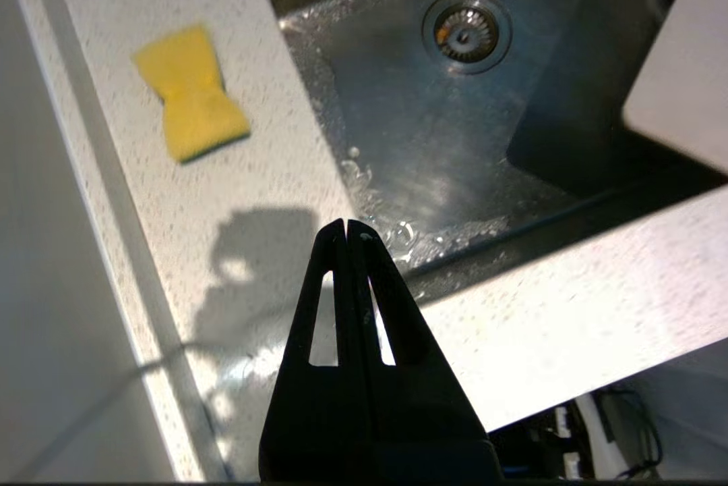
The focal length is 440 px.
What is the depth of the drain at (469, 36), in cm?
52.6
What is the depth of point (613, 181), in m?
0.508
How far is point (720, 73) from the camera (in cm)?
29.3
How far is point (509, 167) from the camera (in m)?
0.512
